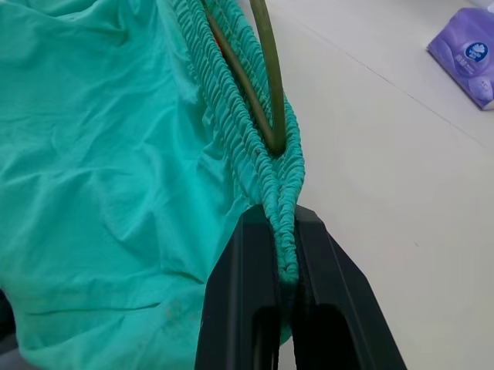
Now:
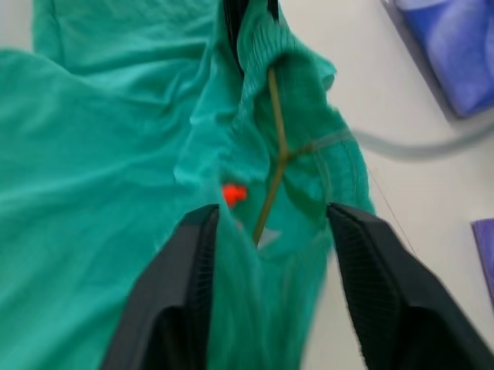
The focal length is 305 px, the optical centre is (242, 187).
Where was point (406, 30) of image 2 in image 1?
out of view
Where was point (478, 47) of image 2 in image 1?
out of view
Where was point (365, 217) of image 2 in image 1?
on the gripper
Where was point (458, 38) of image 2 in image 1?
out of view
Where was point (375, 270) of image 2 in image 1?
on the gripper
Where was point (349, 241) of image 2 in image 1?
on the gripper
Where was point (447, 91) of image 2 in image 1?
out of view
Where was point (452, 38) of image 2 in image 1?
out of view
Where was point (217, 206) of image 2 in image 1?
on the gripper
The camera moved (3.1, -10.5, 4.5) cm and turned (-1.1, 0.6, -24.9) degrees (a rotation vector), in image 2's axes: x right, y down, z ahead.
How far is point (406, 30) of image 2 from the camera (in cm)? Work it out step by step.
In image 1: out of view, so can't triangulate
Depth ~ 45.6 cm
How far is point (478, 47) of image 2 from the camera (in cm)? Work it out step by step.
In image 1: out of view, so can't triangulate
Depth ~ 39.6 cm
